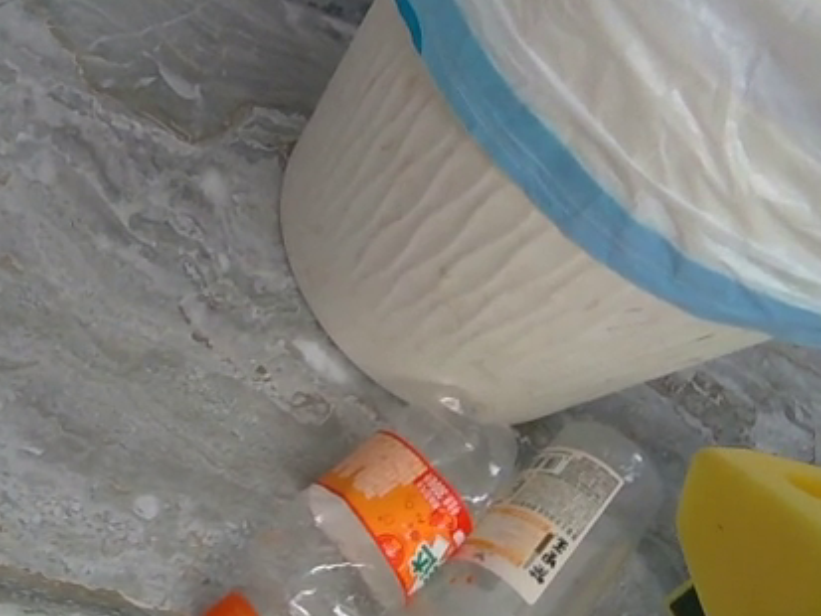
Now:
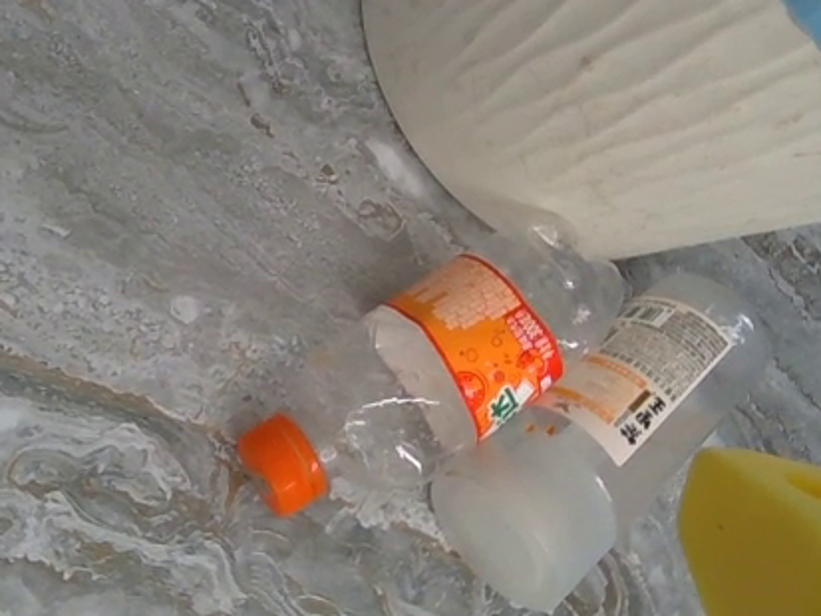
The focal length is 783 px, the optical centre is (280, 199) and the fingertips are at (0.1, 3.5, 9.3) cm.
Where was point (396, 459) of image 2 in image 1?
out of view
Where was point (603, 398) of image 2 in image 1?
[513, 544]
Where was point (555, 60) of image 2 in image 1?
[423, 271]
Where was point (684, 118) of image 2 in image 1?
[522, 309]
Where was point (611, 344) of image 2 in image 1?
[519, 494]
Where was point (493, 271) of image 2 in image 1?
[403, 443]
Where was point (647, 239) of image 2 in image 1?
[541, 401]
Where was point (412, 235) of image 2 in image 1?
[341, 417]
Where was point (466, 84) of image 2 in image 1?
[364, 292]
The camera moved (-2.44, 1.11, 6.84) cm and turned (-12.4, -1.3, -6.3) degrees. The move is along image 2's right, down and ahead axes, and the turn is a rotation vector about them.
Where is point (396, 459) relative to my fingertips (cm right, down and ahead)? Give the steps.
Match in image 1: out of view, so can't triangulate
Estimated depth ≈ 26.3 cm
Right of the camera = (x − centre x) × depth ÷ focal length = (396 − 280) × 26.3 ÷ 783 = 3.9 cm
Down from the camera = (y − centre y) × depth ÷ focal length = (459 − 199) × 26.3 ÷ 783 = 8.7 cm
Offset = (right, down, depth) − fingertips = (3.9, 8.7, 26.3) − (0.1, 3.5, 9.3) = (3.8, 5.2, 17.0) cm
If I closed now, would that point be between the fingertips? no
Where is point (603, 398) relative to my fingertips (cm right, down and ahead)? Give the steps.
Match in image 1: (513, 544)
Lens distortion: small
Corrected for the turn = (513, 544) rotated by (12.4, 1.3, 6.3) degrees = (488, 381)
Parallax in x = 488 − 603 = -115 px
Pixels from centre = 488 − 280 = 208 px
Depth = (focal length × move right − pixels from centre × move ahead) ÷ parallax = (783 × (-2.44) − 208 × 6.84) ÷ (-115) = (-1910.52 − 1422.72) ÷ (-115) = -3333.24 ÷ (-115) = 29.0 cm
Right of the camera = (x − centre x) × depth ÷ focal length = (603 − 280) × 29.0 ÷ 783 = 12.0 cm
Down from the camera = (y − centre y) × depth ÷ focal length = (398 − 199) × 29.0 ÷ 783 = 7.4 cm
Offset = (right, down, depth) − fingertips = (12.0, 7.4, 29.0) − (0.1, 3.5, 9.3) = (11.9, 3.9, 19.7) cm
If I closed now, would that point be between the fingertips? no
